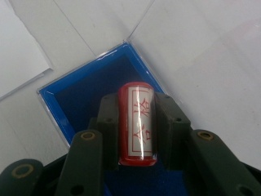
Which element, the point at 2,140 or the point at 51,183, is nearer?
the point at 51,183

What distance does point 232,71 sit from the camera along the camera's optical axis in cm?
17.4

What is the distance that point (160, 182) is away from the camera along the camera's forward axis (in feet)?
0.42

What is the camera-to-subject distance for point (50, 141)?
138mm

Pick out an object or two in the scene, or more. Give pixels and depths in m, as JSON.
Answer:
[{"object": "small red stamp", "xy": [139, 122], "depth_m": 0.089}, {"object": "open blue box", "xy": [69, 101], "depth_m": 0.132}]

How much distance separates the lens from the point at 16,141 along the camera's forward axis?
13.5 cm

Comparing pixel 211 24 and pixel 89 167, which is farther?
pixel 211 24

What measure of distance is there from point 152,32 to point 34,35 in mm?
110

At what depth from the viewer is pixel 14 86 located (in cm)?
14.1

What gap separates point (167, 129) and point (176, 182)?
0.243 ft

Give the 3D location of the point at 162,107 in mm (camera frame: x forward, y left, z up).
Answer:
(87, -15, -5)

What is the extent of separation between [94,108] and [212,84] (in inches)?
4.35

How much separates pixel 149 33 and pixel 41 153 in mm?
143

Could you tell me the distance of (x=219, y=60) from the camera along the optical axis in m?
0.17

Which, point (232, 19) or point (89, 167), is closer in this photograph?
point (89, 167)

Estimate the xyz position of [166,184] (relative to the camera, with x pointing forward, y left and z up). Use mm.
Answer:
(130, -26, -62)

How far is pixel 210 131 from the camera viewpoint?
0.16 metres

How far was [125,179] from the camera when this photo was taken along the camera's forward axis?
0.13 metres
